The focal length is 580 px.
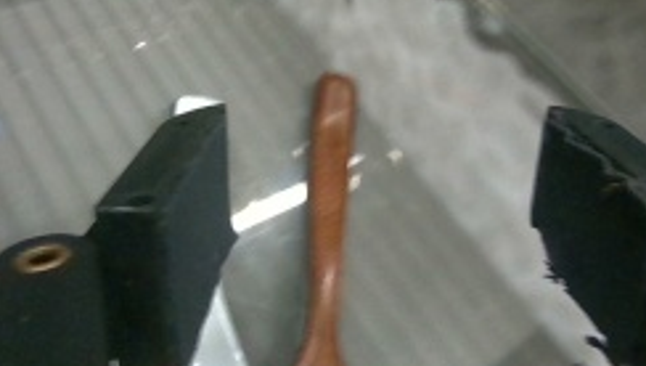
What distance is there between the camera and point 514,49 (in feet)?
0.540

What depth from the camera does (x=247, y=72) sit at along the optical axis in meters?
0.224

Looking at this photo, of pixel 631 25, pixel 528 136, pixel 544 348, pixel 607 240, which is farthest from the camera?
pixel 631 25

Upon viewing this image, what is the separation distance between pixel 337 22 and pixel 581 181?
0.153 m

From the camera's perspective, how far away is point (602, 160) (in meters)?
0.083

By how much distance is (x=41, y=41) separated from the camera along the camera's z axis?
0.207m

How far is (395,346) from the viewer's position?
0.185 m

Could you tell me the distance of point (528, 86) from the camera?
0.548 ft

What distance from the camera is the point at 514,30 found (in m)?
0.163

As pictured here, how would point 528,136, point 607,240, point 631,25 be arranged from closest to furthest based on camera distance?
point 607,240
point 528,136
point 631,25

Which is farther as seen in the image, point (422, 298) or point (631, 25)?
point (631, 25)

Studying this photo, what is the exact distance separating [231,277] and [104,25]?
0.367 ft

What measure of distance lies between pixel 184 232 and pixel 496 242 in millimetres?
149

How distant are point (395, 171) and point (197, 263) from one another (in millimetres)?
141

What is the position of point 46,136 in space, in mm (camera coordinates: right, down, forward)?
(-91, -15, 189)

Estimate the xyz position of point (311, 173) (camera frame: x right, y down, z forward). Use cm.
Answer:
(-0.4, -0.4, 20.0)

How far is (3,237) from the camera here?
0.169 metres

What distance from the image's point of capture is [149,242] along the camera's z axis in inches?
2.86

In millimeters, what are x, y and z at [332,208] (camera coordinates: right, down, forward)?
(3, 8, 191)

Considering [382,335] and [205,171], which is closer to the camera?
[205,171]

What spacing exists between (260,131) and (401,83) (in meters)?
0.055

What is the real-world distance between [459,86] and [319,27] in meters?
0.074

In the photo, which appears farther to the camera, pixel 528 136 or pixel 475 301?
pixel 475 301
